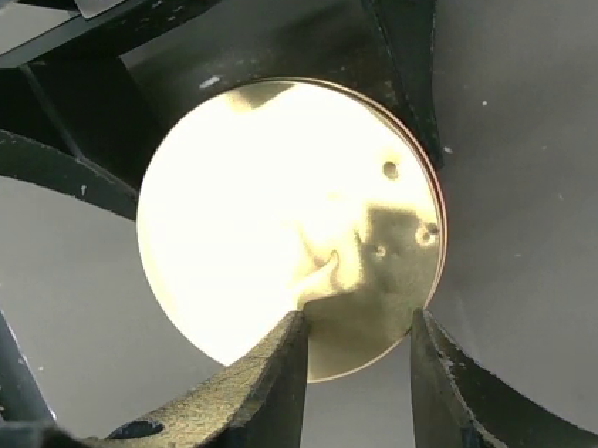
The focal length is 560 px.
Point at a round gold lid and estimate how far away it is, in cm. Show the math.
Position in the image: (290, 196)
Edge pixels: (141, 197), (444, 256)
Span in the image = √((444 - 141)² + (256 - 197)²) = 309 px
Real span ≈ 8.0 cm
Distance = focal length × real span / span in the image = 560 × 8.0 / 309 = 14.5 cm
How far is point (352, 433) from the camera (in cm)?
23.3
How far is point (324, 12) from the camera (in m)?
0.194
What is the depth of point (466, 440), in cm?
7.0
